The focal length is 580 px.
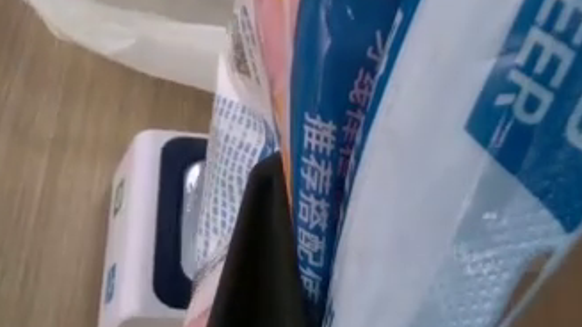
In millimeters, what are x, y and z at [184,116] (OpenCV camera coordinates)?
(-63, -27, 336)

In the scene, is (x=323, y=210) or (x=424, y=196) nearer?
(x=424, y=196)

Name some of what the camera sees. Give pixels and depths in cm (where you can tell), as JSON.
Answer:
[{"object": "packet", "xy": [451, 123], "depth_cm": 6.1}, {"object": "scanner", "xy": [152, 247]}]

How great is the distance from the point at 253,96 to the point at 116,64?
9.21 inches

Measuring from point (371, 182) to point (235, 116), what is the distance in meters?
0.069

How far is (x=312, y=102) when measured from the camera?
0.272 ft

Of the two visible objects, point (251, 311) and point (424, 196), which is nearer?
point (424, 196)

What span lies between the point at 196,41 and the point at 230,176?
7.10 inches

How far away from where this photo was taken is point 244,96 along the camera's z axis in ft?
0.420

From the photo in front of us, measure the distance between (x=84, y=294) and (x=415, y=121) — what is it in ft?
0.759

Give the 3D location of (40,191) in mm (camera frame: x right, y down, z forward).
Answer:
(-122, 13, 274)

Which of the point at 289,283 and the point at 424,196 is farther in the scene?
the point at 289,283

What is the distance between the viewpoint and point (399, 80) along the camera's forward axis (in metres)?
0.065

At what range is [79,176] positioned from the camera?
0.941 ft

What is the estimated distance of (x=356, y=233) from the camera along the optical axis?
0.236ft

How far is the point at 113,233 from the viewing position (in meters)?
0.266

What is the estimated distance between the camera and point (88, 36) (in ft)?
0.954

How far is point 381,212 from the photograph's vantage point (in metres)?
0.068
